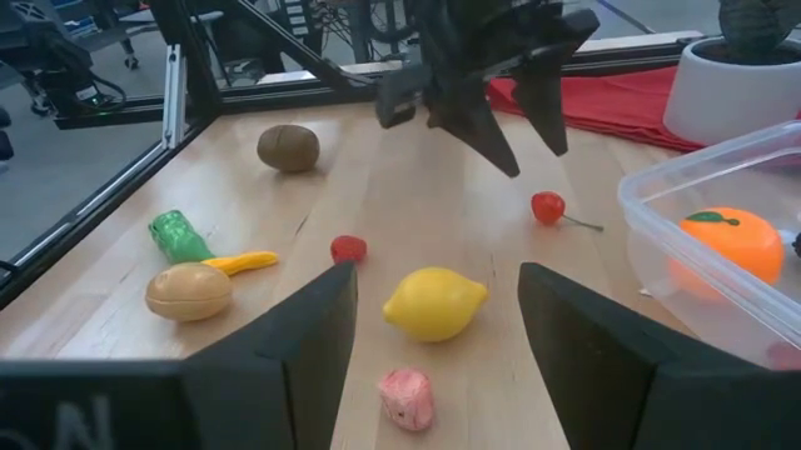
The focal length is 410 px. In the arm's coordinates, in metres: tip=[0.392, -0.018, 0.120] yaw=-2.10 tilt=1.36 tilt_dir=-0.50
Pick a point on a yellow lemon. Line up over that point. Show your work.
Yellow lemon: pixel (434, 304)
Spot straight below the gripper: below the image
Gap right in the image ≈ -0.002 m
Gap up in the image ≈ 0.086 m
Image right, in the arm's axes = (cos(yaw), sin(yaw)) = (cos(-2.10), sin(-2.10)) = (-0.505, -0.863)
Image up, in the arm's axes = (-sin(yaw), cos(yaw)) = (0.863, -0.505)
Move = gap right × image right + gap up × image up = -0.002 × (-0.505, -0.863) + 0.086 × (0.863, -0.505) = (0.075, -0.042) m
Target = tip + move = (0.392, -0.018) + (0.075, -0.042) = (0.467, -0.060) m
Length of the move = √(0.075² + (-0.042)²) = 0.086 m
Lined up before the move (within 0.02 m)? 0.086 ≥ 0.02, so no
